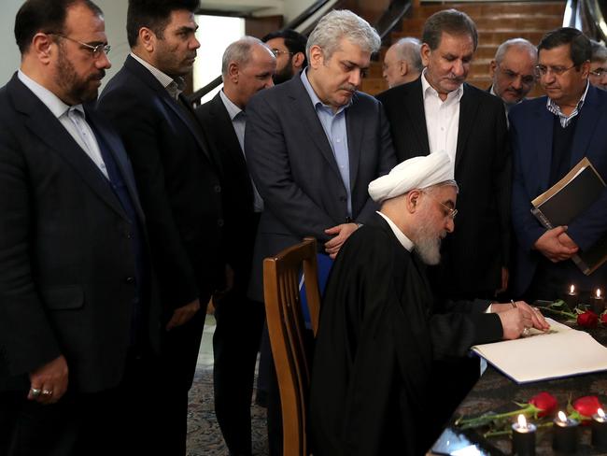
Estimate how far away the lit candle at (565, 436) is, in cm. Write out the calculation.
Endpoints: (563, 411), (563, 455)
Physical span ≈ 8.6 cm
Span in the image = 455 − 411 = 44 px
Focal length ≈ 820 px
Depth = focal length × physical span ÷ span in the image = 820 × 8.6 ÷ 44 = 160.3 cm
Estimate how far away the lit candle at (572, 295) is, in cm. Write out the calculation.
Endpoints: (571, 284), (571, 310)
Physical span ≈ 8.5 cm
Span in the image = 310 − 284 = 26 px
Depth = focal length × physical span ÷ span in the image = 820 × 8.5 ÷ 26 = 268.1 cm
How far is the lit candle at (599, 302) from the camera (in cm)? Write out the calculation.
Endpoints: (595, 289), (600, 313)
Physical span ≈ 8.0 cm
Span in the image = √((600 − 595)² + (313 − 289)²) = 25 px
Depth = focal length × physical span ÷ span in the image = 820 × 8.0 ÷ 25 = 262.4 cm
